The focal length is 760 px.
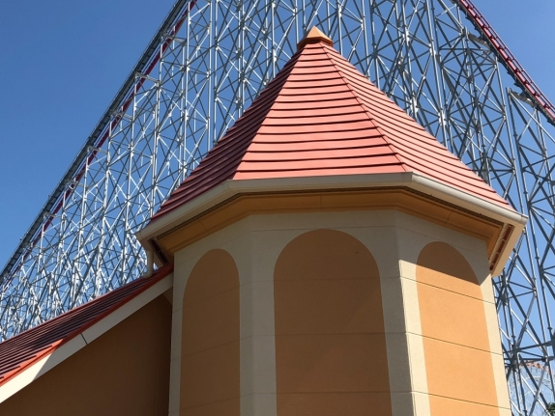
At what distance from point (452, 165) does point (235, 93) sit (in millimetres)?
10129

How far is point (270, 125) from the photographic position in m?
5.05

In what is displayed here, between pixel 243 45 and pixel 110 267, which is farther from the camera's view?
pixel 110 267

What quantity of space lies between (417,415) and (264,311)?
3.07 feet

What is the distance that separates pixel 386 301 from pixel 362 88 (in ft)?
6.88

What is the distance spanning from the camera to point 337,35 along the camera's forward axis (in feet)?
45.6

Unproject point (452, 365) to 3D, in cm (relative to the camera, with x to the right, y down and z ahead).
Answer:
(93, 85, 429)

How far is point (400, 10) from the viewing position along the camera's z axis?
13876 millimetres

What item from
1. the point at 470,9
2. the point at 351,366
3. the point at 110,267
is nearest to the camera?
the point at 351,366

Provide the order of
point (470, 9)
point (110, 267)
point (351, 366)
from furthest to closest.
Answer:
point (110, 267) > point (470, 9) > point (351, 366)

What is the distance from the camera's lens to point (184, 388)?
4619mm

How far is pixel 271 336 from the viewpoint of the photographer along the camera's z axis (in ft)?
13.7

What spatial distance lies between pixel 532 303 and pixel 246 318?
898 cm

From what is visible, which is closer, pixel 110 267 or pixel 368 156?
pixel 368 156

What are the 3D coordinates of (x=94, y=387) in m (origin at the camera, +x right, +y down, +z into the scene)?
(-1.14, 1.12, 4.72)

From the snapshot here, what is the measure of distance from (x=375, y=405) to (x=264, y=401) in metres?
0.56

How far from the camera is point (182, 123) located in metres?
16.0

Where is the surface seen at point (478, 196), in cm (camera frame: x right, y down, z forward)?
(123, -8, 483)

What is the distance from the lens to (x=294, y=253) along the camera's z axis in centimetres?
436

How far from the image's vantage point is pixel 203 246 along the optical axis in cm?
480

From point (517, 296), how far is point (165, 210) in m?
8.66

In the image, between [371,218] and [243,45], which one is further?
[243,45]

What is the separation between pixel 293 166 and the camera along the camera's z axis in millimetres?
4522
